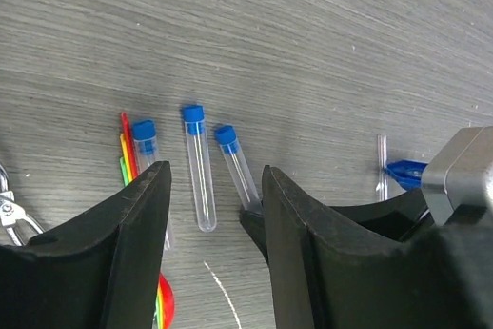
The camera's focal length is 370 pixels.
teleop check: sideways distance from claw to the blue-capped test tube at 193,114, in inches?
0.6 left
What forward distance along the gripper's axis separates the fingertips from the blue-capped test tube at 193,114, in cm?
7.0
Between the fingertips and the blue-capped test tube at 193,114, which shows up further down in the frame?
the fingertips
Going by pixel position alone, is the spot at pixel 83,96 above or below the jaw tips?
above
